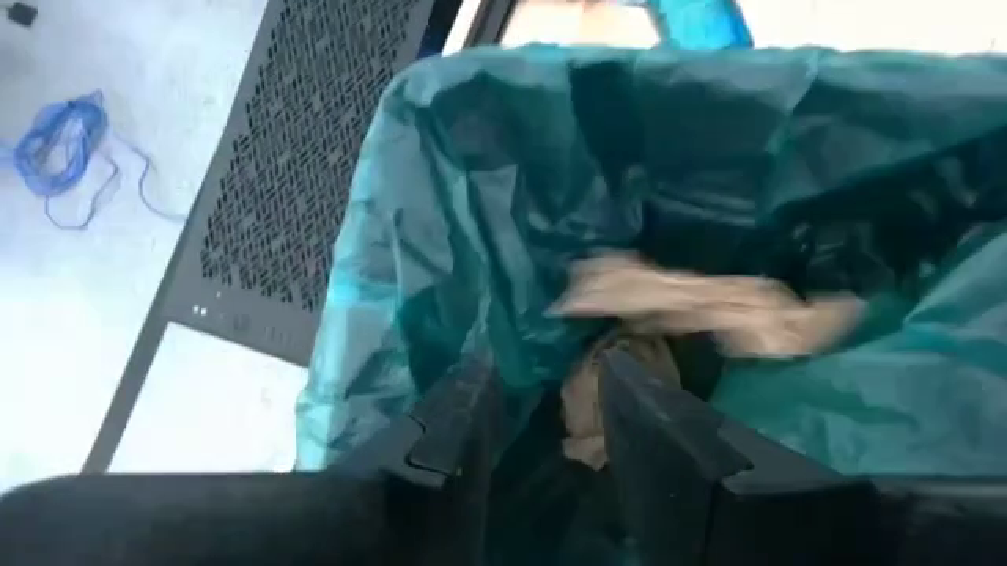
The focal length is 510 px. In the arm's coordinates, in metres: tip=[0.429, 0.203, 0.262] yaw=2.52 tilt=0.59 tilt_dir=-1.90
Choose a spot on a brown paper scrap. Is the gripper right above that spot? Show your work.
Brown paper scrap: pixel (691, 302)
Going straight down, the gripper lands at: (600, 393)
Offset right in the picture: about 0.040 m
Offset up in the picture: about 0.027 m
Picture right, in the arm's axes = (cos(yaw), sin(yaw)) = (cos(2.52), sin(2.52)) = (-0.813, 0.582)
Picture up, in the arm's axes = (-sin(yaw), cos(yaw)) = (-0.582, -0.813)
Move = offset right * picture right + offset up * picture up = 0.040 * (-0.813, 0.582) + 0.027 * (-0.582, -0.813) = (-0.048, 0.001) m
Target = tip + move = (0.429, 0.203) + (-0.048, 0.001) = (0.381, 0.204) m
Length of the move = sqrt((-0.048)^2 + 0.001^2) = 0.048 m
Lined up (within 0.02 m)? 0.048 >= 0.02, so no
